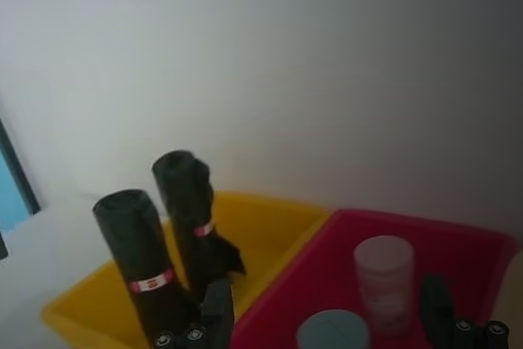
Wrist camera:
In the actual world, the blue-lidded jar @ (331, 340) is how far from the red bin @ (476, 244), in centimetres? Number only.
18.7
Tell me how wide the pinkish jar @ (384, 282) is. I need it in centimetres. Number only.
4.8
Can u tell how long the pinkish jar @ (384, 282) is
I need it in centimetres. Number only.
8.8
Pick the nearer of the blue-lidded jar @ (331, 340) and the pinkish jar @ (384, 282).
blue-lidded jar
